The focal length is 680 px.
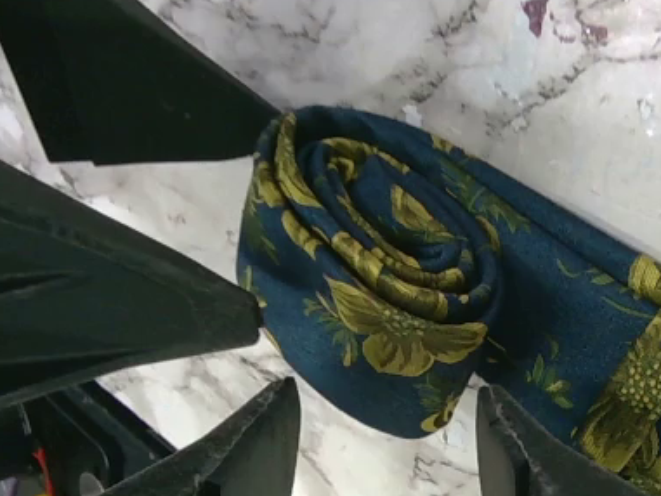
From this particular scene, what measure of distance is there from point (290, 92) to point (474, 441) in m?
0.128

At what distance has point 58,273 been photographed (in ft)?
0.442

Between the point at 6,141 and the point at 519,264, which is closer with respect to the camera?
the point at 519,264

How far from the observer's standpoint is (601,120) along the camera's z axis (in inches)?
6.31

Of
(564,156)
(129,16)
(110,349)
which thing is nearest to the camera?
(110,349)

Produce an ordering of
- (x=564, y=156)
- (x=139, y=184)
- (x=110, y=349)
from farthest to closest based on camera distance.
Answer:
(x=139, y=184) > (x=564, y=156) > (x=110, y=349)

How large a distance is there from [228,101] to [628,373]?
0.140 metres

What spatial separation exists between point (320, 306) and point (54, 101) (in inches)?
4.41

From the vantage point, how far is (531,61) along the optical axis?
17.1 centimetres

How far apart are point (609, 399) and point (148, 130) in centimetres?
15.6

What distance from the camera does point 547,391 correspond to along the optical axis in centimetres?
16.3

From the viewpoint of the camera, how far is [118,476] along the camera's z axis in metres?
0.363

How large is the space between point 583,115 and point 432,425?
0.085 meters

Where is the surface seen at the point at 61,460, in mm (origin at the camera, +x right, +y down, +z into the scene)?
(-152, 121, 395)

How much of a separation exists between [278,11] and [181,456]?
0.170 meters

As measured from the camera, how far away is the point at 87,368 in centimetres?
14.7

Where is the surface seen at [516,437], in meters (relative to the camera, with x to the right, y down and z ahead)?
(0.029, 0.030, 0.102)

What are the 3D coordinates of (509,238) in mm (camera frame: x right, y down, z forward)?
(45, -2, 169)

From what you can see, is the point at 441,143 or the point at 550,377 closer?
the point at 550,377

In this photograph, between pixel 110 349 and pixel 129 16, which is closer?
pixel 110 349

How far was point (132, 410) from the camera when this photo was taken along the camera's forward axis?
34.5cm

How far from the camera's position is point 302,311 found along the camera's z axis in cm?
16.4

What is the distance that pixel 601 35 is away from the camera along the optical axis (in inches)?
6.21
